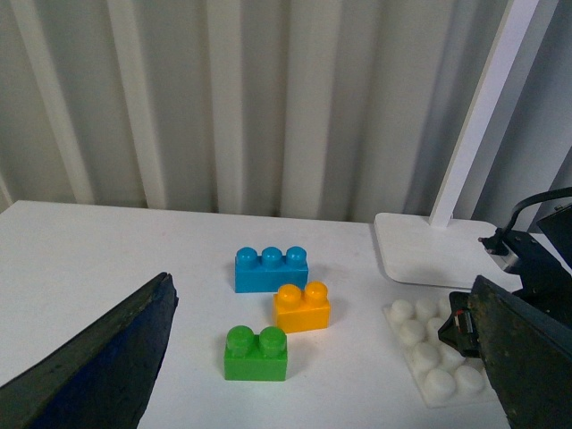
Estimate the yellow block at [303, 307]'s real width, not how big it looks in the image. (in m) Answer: approximately 0.068 meters
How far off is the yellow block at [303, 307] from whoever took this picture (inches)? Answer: approximately 16.4 inches
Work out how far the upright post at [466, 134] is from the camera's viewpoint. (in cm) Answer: approximately 51.1 centimeters
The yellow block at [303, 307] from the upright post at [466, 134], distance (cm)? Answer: approximately 34.3 centimeters
